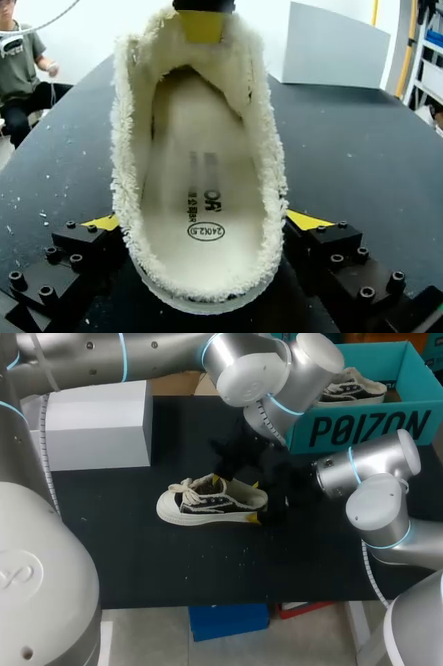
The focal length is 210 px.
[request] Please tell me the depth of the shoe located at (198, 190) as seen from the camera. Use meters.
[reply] 0.115 m.
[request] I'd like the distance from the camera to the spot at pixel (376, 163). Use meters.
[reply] 0.179 m.
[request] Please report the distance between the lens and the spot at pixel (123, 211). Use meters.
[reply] 0.076 m.
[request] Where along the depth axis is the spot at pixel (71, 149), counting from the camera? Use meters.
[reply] 0.174 m.
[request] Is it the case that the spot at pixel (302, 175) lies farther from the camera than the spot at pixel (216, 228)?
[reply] Yes.
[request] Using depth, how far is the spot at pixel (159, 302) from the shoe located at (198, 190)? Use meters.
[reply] 0.065 m.
